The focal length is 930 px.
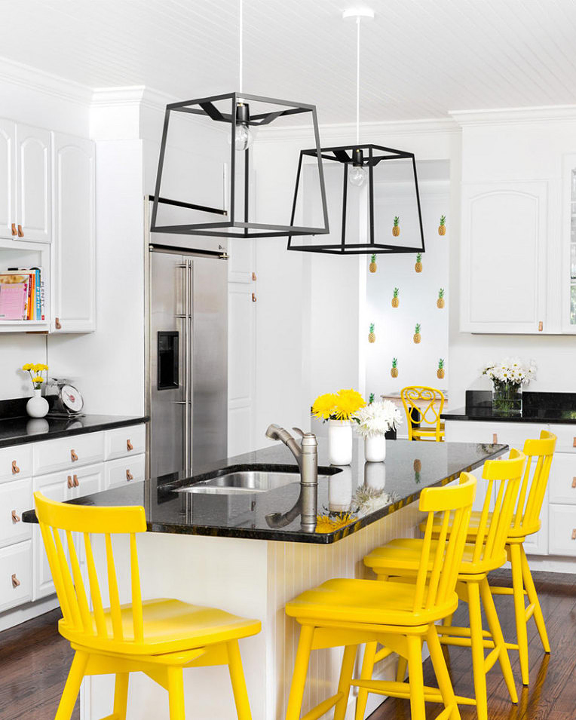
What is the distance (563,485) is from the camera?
5285 mm

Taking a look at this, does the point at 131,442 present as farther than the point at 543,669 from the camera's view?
Yes

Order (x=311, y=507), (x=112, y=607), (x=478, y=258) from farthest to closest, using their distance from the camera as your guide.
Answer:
(x=478, y=258) → (x=311, y=507) → (x=112, y=607)

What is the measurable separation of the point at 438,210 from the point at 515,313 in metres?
4.97

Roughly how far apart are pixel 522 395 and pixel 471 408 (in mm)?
347

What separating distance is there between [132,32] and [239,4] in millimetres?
627

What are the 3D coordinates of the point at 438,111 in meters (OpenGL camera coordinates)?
(0.93, 1.54, -5.75)

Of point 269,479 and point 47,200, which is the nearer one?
point 269,479

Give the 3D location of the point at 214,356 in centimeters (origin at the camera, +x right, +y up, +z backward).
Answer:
(-46, 2, -581)

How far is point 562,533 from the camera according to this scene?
5.30 m

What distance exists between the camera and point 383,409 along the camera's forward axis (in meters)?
3.60

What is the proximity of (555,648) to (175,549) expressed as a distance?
2106 millimetres

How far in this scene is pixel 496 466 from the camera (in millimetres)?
3043

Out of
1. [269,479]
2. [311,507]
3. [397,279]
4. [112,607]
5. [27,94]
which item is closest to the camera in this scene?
[112,607]

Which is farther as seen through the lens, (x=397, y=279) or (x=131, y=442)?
(x=397, y=279)

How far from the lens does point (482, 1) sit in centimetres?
376

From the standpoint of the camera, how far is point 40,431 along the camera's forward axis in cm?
450

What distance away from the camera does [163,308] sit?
17.5ft

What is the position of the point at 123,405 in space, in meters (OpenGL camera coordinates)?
(-0.94, -0.26, -5.30)

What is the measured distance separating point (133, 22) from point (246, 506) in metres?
2.32

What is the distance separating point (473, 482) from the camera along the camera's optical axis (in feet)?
9.01

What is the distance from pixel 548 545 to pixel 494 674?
1.71 m

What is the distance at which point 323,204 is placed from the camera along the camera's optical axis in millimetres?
2562
